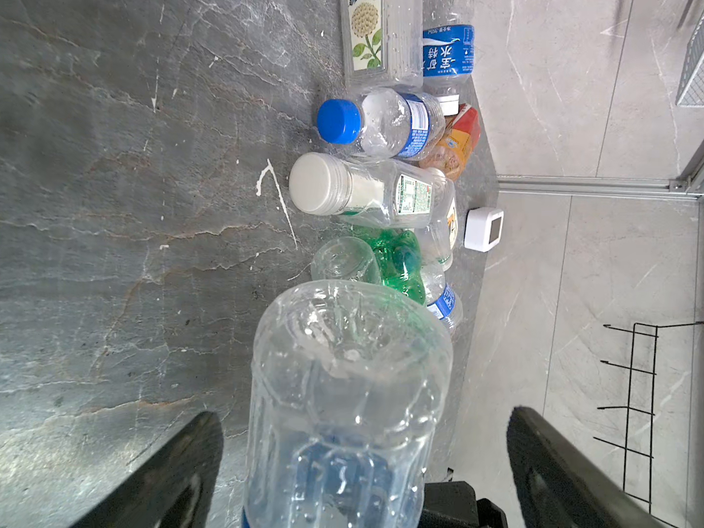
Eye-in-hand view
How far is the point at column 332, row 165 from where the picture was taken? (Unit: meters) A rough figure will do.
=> 0.22 meters.
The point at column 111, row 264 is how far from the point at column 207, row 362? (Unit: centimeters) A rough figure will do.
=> 8 centimeters.
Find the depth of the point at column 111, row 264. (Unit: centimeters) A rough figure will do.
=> 16 centimeters.
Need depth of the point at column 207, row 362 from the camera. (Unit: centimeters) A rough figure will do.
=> 22 centimeters.
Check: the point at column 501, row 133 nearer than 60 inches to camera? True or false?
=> True.
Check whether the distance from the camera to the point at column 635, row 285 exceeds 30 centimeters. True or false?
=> True.
